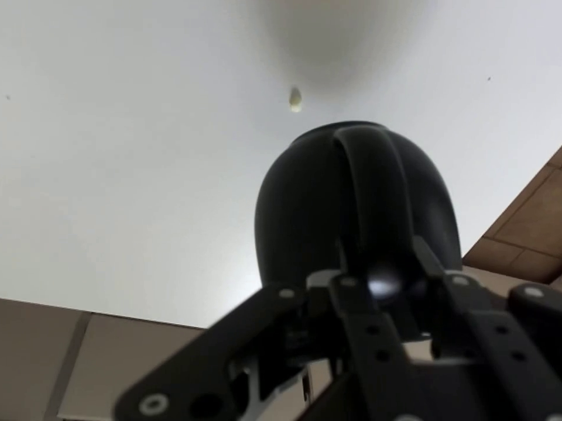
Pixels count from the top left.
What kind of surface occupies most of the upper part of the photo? A plain white surface.
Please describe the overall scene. A dark mechanical gripper extends from the lower part of the view toward a smooth, rounded black object with a raised strip along it. Behind them is a pale, mostly empty surface with a few small specks and one small cream-coloured spot. Beige and brown panels or tiles are visible beyond its edges.
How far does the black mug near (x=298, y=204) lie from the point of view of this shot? 16.9 centimeters.
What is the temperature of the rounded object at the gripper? The temperature of that object cannot be determined from the photo.
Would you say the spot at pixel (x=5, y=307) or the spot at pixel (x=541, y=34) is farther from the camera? The spot at pixel (x=5, y=307).
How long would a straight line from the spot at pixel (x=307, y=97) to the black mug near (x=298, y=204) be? 12.4 centimeters.
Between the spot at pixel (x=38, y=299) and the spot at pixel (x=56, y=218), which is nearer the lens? The spot at pixel (x=56, y=218).
